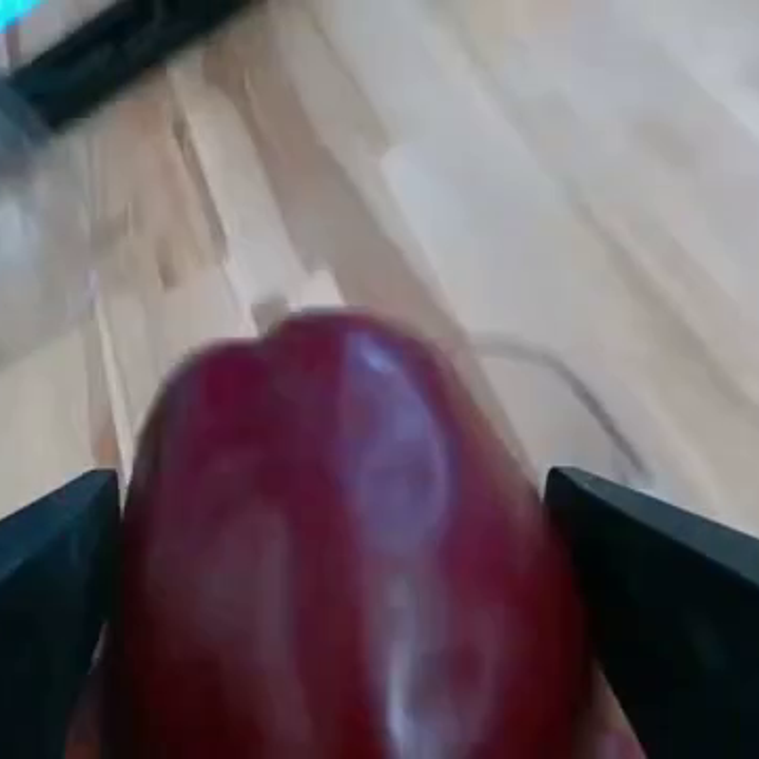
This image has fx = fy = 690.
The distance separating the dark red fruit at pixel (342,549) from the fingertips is 0.030 m.
